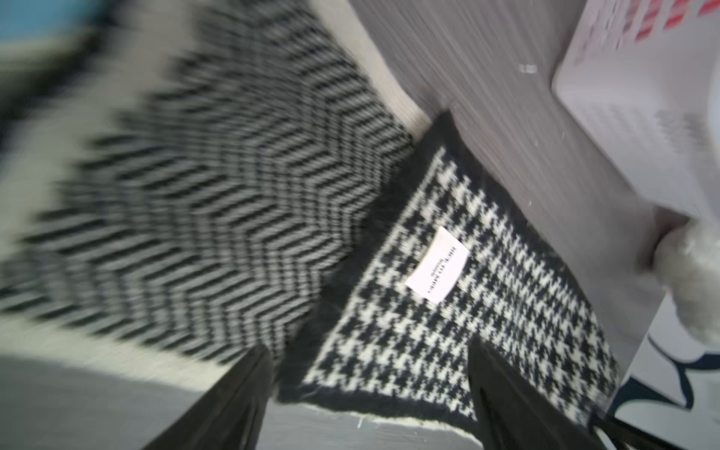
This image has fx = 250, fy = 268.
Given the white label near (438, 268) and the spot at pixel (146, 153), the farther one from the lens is the white label near (438, 268).
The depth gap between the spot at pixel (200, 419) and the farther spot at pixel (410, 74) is 97 millimeters.
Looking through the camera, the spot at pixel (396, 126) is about 162 millimeters away.
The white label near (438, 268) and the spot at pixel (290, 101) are 146 millimeters apart.
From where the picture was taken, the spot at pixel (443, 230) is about 186 millimeters away.
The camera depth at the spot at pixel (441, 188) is 177 millimeters.
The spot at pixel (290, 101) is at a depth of 132 millimeters.
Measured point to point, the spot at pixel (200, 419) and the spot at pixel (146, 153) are 104 millimeters apart.
